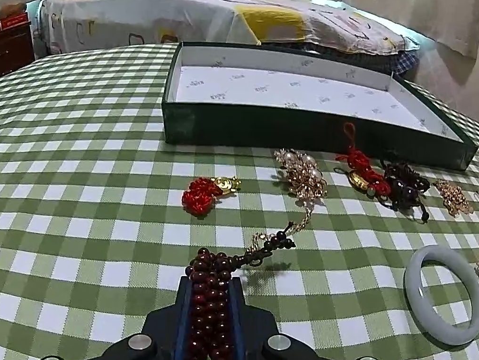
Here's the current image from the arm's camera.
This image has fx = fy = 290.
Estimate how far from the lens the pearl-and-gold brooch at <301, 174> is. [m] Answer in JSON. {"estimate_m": 0.184}
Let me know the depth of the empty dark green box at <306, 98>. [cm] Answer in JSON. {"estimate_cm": 30.2}
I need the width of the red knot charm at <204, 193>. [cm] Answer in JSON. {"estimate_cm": 1.8}
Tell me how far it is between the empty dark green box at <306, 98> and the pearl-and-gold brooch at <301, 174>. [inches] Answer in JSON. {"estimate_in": 6.5}
